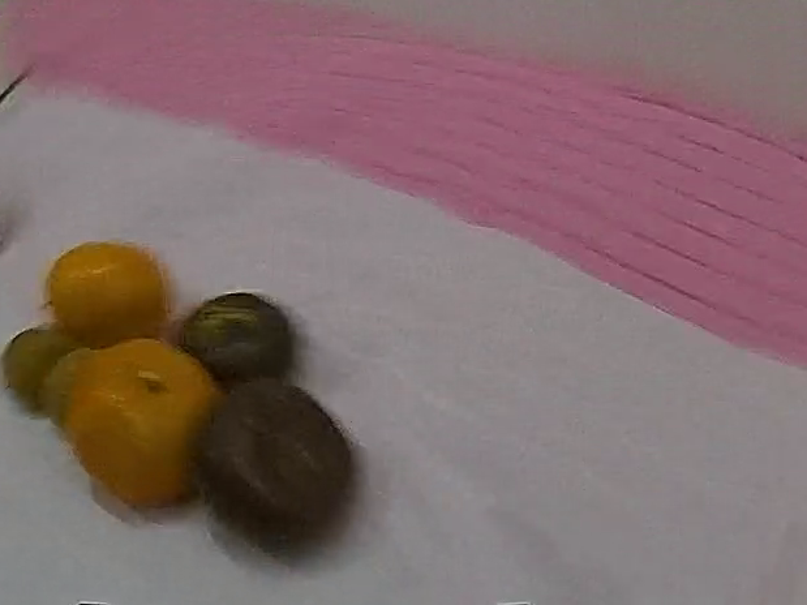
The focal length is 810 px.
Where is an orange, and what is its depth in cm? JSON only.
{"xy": [138, 410], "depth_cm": 19.2}
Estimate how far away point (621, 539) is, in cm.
18.7
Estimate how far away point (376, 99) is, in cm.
35.7
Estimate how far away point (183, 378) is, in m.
0.202
